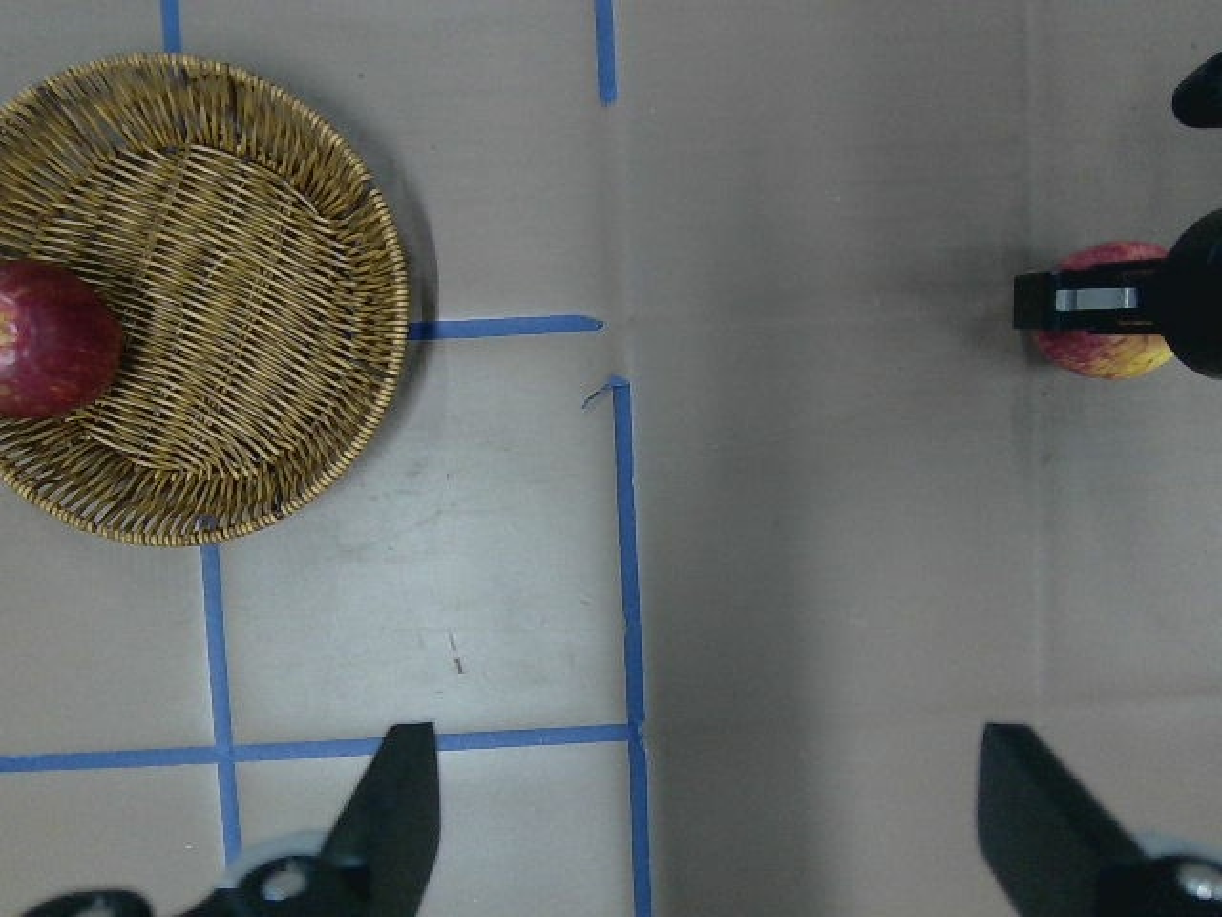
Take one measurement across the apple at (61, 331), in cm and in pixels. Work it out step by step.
Physical span: about 7.2 cm
Edges: (61, 268), (61, 413)
Apparent span = 413 - 268 = 145 px
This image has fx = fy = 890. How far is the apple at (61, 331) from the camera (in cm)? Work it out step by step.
Distance = focal length * physical span / apparent span = 890 * 7.2 / 145 = 44.2 cm
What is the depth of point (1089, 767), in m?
0.522
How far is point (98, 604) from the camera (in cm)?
50.2
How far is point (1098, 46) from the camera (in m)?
0.502
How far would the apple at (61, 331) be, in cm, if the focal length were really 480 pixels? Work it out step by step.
Distance = focal length * physical span / apparent span = 480 * 7.2 / 145 = 23.8 cm
